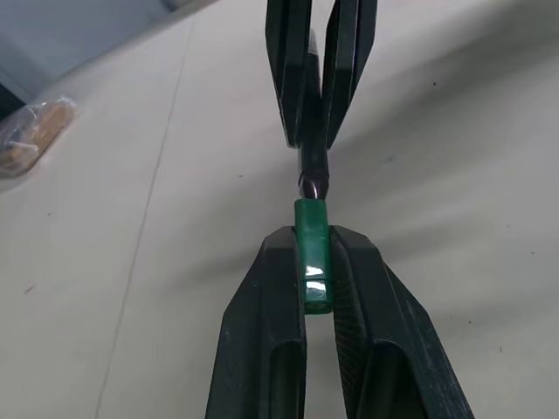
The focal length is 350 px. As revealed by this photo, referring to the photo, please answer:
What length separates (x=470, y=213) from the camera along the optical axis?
17.7cm

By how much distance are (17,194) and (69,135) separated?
0.106m

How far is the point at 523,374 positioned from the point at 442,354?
4.11 inches

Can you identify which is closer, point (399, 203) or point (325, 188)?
point (325, 188)

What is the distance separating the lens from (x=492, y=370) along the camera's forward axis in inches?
5.37

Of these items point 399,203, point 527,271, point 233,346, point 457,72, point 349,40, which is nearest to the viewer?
point 233,346

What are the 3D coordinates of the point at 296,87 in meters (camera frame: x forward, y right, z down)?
(0.118, 0.006, -0.042)

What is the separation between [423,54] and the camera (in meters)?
0.266

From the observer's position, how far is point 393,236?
0.187 m

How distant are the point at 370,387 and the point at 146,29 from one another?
0.772 m

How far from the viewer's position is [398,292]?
70 millimetres

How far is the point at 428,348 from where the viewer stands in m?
0.061

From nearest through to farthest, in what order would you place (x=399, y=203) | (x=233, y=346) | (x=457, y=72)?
1. (x=233, y=346)
2. (x=399, y=203)
3. (x=457, y=72)

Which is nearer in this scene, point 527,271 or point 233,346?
point 233,346

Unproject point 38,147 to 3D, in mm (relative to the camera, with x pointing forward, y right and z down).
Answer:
(467, -329, -87)

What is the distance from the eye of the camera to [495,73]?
8.90 inches

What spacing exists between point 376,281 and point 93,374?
224 millimetres

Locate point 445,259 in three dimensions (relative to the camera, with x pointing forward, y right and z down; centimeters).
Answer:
(16.9, 8.1, 2.4)

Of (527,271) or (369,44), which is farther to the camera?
(527,271)

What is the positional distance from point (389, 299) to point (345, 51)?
82mm

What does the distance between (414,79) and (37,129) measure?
485 millimetres

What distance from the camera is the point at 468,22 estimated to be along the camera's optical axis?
0.267 metres

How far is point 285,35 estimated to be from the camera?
0.114 meters
